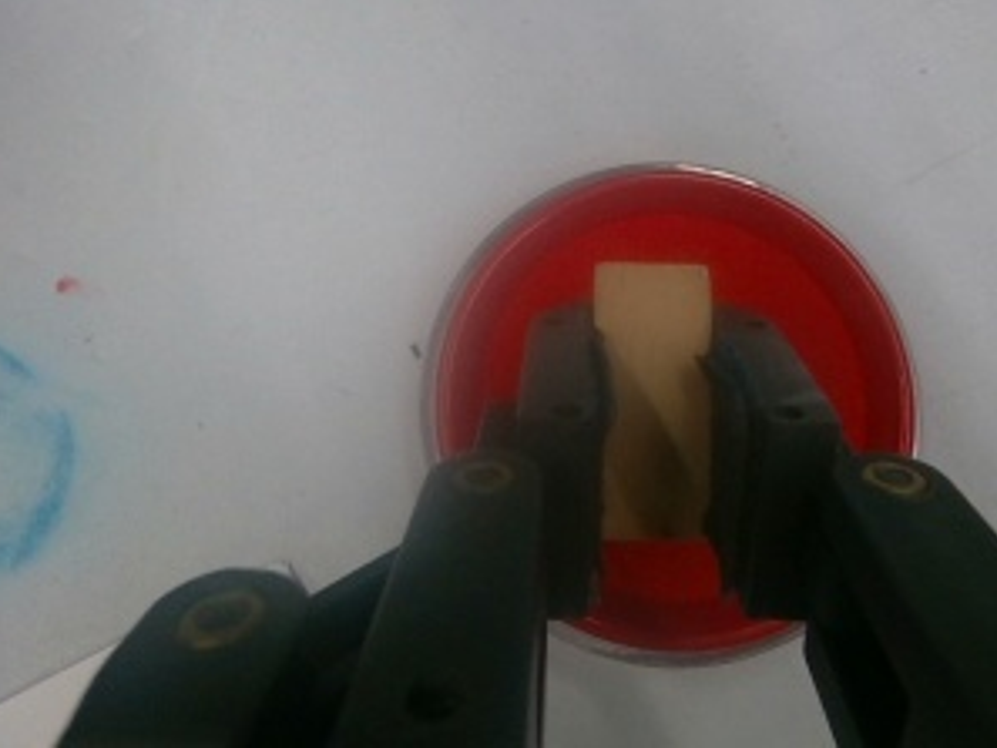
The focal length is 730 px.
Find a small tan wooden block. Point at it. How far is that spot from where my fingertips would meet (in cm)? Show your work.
Where the fingertips would meet: pixel (643, 387), depth ≈ 11.2 cm
Small tan wooden block: pixel (652, 360), depth ≈ 9.1 cm
Ahead = object depth - fingertip depth = 9.1 - 11.2 = -2.1 cm
Right of the fingertips ≈ -0.1 cm
Down from the fingertips ≈ -0.5 cm
Distance = √(ahead² + right² + down²) = √((-2.1)² + (-0.1)² + (-0.5)²) = 2.2 cm
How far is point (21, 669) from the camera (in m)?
0.115
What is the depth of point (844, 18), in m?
0.147
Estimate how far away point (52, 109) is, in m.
0.132
